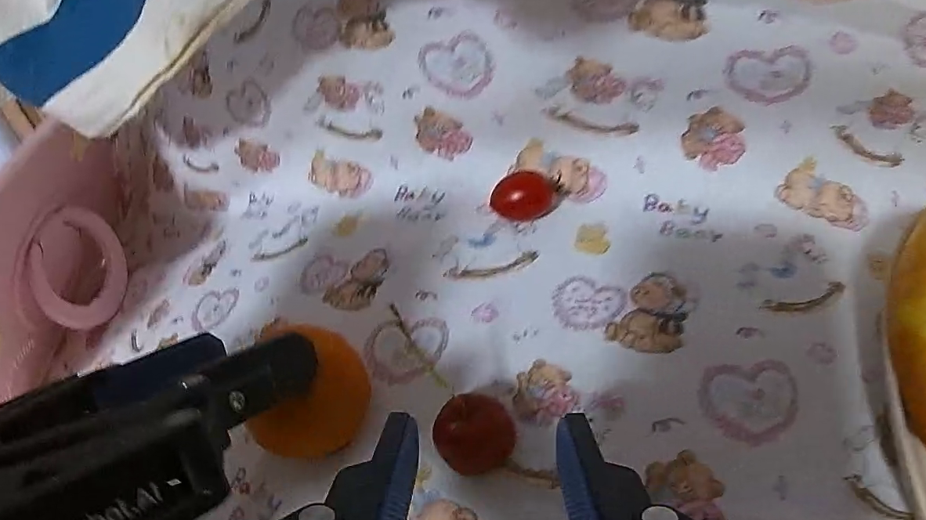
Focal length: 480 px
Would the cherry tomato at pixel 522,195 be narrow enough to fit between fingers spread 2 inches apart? Yes.
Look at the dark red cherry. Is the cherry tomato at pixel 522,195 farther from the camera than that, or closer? farther
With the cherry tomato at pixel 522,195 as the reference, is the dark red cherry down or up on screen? down
